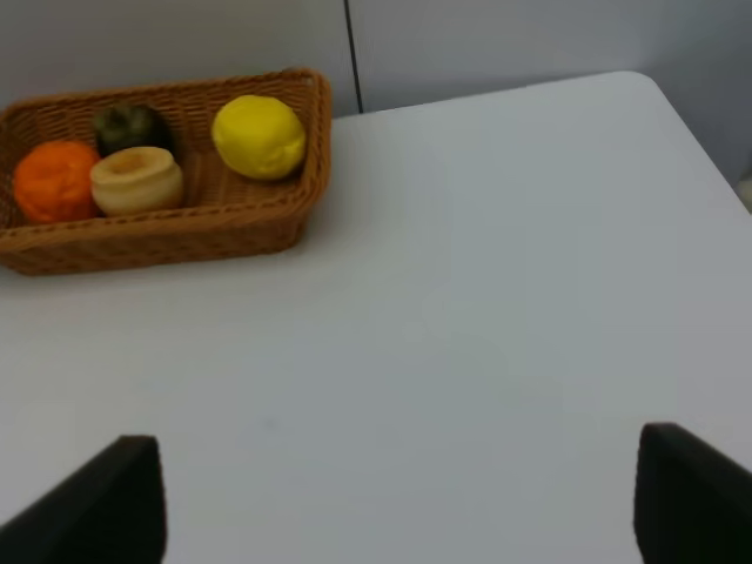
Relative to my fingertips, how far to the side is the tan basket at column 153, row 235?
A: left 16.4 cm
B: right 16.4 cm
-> A
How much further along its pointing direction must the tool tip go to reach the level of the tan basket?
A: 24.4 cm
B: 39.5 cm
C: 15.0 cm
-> B
